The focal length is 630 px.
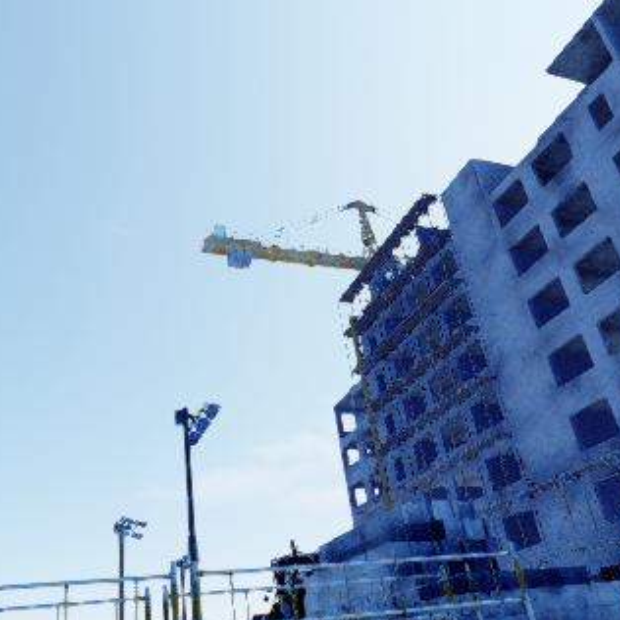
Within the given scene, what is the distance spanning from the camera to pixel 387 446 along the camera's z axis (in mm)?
53451

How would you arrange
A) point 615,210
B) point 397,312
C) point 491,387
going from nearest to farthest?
point 615,210 → point 491,387 → point 397,312

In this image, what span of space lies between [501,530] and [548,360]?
11.9 m

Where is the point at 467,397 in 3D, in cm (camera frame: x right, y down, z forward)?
(1120, 648, 4569)

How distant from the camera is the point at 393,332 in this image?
2080 inches

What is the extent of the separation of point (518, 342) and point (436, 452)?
1507 cm

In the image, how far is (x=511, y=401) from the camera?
42042 mm

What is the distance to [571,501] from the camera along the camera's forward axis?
120ft

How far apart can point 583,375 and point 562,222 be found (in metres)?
11.1

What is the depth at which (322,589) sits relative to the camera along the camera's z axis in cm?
1354

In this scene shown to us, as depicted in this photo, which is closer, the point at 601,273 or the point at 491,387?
the point at 601,273

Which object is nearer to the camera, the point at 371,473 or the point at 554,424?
the point at 554,424

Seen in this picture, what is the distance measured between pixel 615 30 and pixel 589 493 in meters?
26.9

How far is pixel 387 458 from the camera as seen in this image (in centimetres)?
5520

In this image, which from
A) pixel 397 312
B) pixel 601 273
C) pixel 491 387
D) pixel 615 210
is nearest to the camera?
pixel 615 210

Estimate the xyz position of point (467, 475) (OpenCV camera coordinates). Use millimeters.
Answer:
(12111, 13081, 48995)

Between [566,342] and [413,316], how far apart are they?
48.0ft

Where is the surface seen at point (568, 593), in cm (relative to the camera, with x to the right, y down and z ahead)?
(435, 486, 1071)

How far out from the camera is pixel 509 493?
41.4 metres

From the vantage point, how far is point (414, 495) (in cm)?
5090

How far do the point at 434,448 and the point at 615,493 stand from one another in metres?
18.1

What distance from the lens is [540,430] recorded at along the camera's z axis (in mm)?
39451

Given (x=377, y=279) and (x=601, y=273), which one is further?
(x=377, y=279)
